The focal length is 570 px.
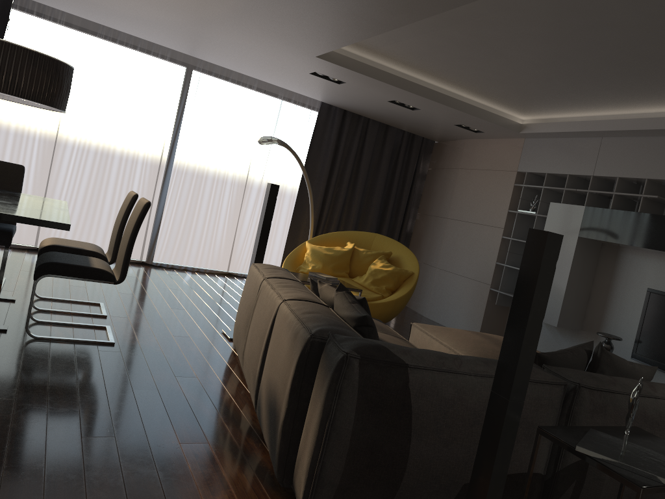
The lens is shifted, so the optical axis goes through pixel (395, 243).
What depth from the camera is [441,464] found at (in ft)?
7.28

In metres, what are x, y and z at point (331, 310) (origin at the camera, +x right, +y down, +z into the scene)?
(-0.33, 0.35, 2.99)

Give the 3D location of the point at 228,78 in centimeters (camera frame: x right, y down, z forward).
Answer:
(-210, -208, 720)

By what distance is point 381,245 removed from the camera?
6.69 metres

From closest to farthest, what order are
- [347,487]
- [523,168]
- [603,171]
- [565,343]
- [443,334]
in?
[347,487] → [443,334] → [603,171] → [565,343] → [523,168]

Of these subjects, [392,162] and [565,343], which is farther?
[392,162]

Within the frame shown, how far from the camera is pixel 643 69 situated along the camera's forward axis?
4.22m

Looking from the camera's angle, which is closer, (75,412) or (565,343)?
(75,412)

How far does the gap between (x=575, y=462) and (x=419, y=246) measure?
6.10 meters

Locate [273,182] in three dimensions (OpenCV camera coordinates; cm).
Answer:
(-165, -83, 773)

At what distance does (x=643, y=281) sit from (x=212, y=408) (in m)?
4.28

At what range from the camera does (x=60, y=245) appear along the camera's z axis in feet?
13.5

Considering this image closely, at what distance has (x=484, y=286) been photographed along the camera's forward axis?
6.95 meters

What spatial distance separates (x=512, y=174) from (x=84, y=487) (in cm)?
570

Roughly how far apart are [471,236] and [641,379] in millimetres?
5377

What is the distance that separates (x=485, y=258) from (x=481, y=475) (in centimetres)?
517

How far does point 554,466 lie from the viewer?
8.25 feet

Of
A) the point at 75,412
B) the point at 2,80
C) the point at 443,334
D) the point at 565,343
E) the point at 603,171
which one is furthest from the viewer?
the point at 565,343

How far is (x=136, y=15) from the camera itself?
5.19 metres

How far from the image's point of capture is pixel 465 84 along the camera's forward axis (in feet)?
18.8

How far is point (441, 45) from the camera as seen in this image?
15.4 ft

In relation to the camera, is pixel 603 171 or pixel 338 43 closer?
pixel 338 43

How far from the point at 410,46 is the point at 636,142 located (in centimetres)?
236
